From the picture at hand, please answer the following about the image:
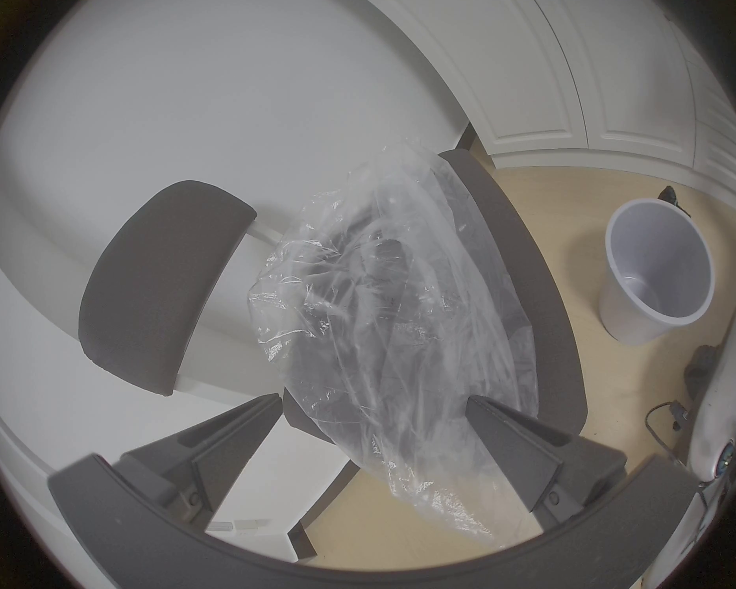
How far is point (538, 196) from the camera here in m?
0.533

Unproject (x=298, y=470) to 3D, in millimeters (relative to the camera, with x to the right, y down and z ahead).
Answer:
(-203, 508, 453)

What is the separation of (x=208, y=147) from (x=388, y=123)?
600mm

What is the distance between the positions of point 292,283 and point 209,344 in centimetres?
37.7

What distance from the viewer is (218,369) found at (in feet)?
1.018

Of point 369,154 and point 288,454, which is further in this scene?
point 369,154

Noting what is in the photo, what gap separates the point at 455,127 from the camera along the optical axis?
789 mm

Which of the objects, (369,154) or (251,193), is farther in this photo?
(369,154)

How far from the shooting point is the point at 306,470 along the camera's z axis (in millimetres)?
469

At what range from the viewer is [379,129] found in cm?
60.4

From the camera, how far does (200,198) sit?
0.303 m

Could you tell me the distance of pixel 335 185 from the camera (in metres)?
0.594

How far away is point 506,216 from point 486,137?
2.490 ft

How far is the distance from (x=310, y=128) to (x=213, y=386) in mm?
684

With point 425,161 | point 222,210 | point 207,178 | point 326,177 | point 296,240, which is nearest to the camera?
point 425,161

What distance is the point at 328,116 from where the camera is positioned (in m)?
0.507

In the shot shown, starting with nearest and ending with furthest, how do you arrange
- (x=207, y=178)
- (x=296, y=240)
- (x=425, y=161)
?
1. (x=425, y=161)
2. (x=296, y=240)
3. (x=207, y=178)

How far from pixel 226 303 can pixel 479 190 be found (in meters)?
0.628

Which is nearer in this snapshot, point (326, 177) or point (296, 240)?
point (296, 240)

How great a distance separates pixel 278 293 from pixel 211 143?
53.1 cm

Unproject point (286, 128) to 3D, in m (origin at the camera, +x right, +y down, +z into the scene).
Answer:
(-0.234, -0.477, 0.462)

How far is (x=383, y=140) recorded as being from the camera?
2.058ft

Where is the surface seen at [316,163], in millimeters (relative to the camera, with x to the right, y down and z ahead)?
(-156, -394, 540)
